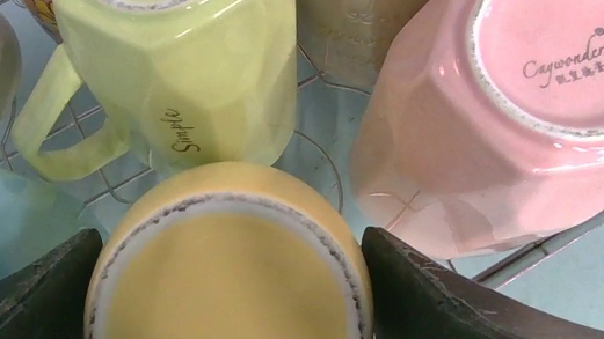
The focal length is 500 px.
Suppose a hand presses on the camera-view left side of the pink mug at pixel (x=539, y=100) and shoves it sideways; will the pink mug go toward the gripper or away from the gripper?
away from the gripper
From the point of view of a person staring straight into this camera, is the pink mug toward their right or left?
left
